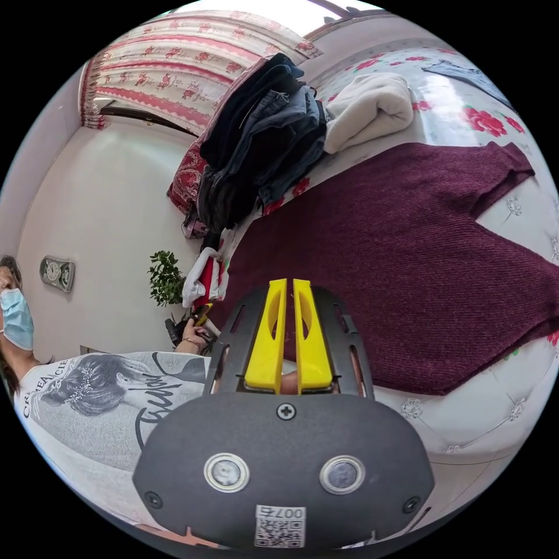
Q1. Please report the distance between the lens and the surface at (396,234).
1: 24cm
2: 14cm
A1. 1: 24cm

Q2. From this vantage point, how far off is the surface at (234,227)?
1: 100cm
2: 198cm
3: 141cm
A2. 1: 100cm

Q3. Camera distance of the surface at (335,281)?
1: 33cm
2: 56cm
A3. 1: 33cm

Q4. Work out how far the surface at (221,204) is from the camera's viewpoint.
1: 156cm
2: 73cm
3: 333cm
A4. 2: 73cm

